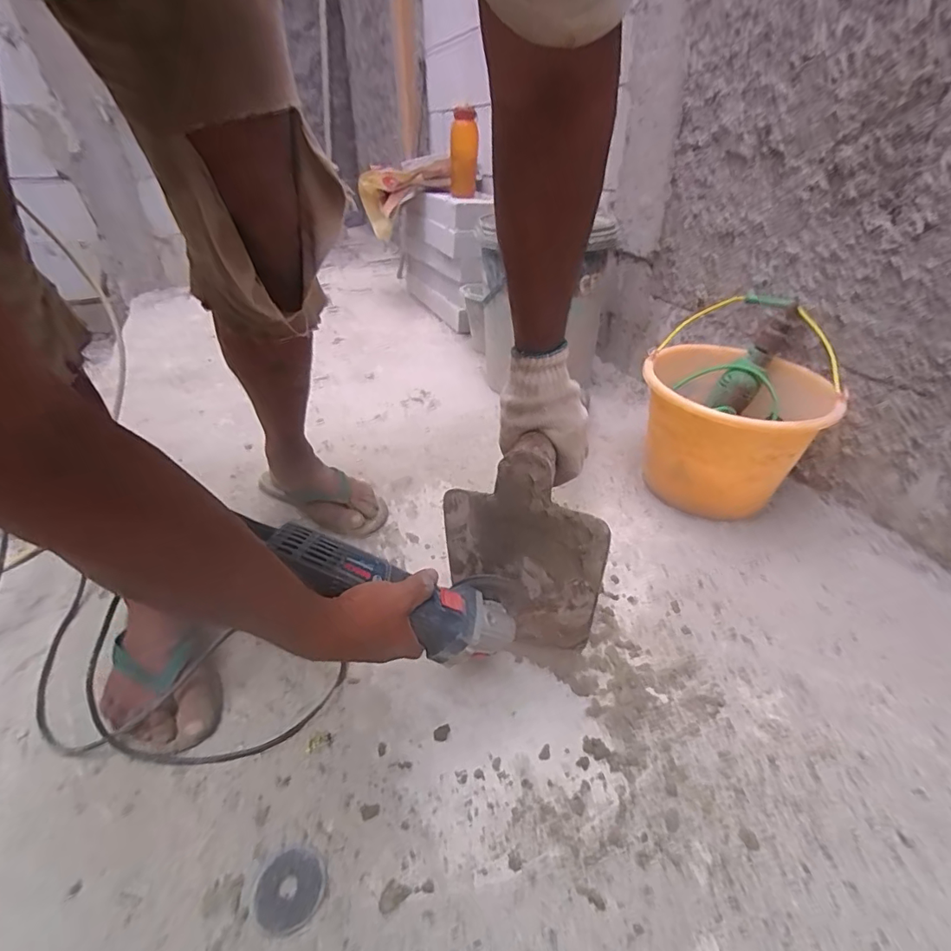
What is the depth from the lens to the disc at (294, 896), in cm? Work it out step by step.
Opposite edges: (289, 848), (289, 934)
Actual size across the view ≈ 7.4 cm
Size in the image = 934 − 848 = 86 px
Focal length ≈ 510 px
Distance = focal length × actual size ÷ size in the image = 510 × 7.4 ÷ 86 = 43.9 cm
